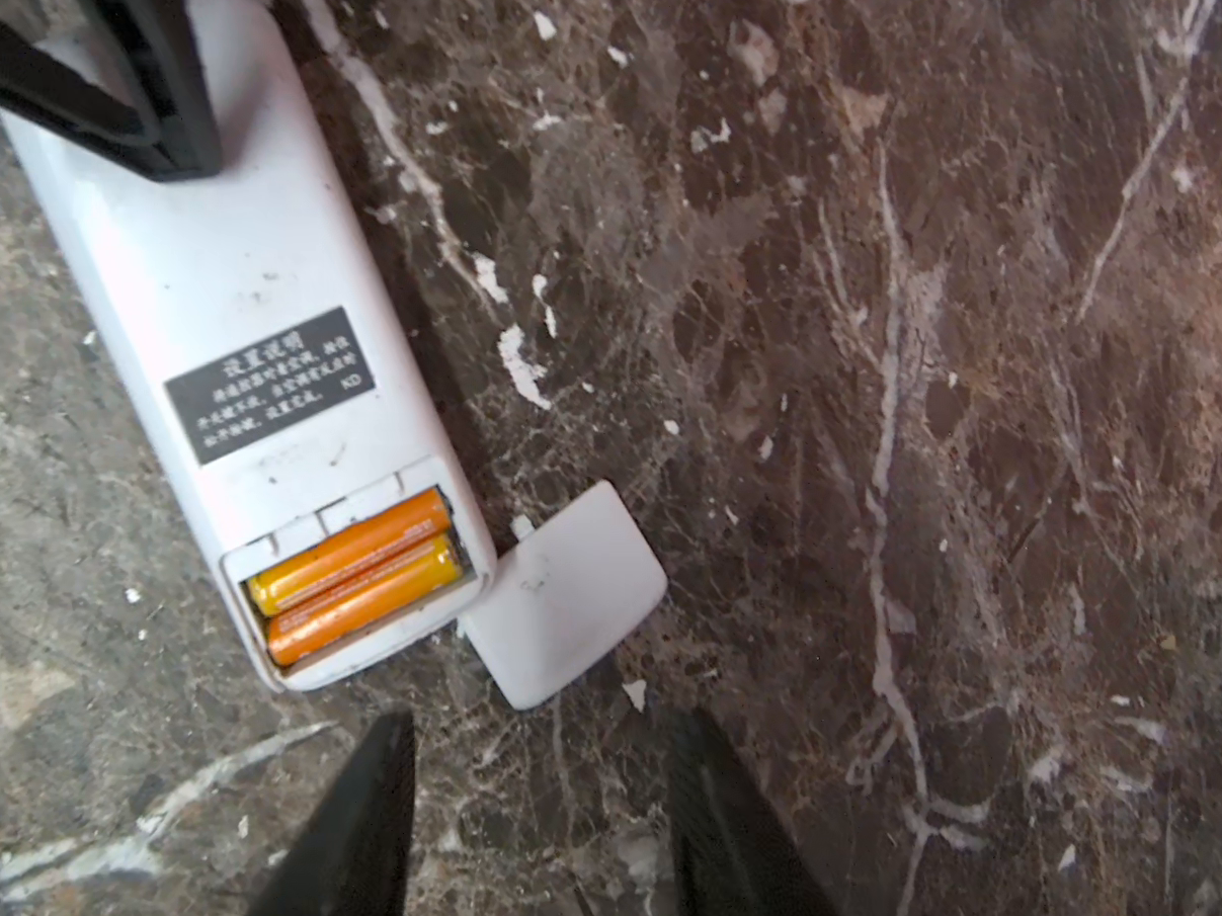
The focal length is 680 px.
**The dark label located at column 292, row 375: which way does the small white battery cover located at column 581, row 581 have to move to get there, right or left?**
left

**Would you say the dark label located at column 292, row 375 is narrower than 30 mm? (yes/no)**
yes

**In the image, should the small white battery cover located at column 581, row 581 move up or down to reach the dark label located at column 292, row 375?**
up

**Compared with 70 mm, is the small white battery cover located at column 581, row 581 wider? (yes/no)**
no

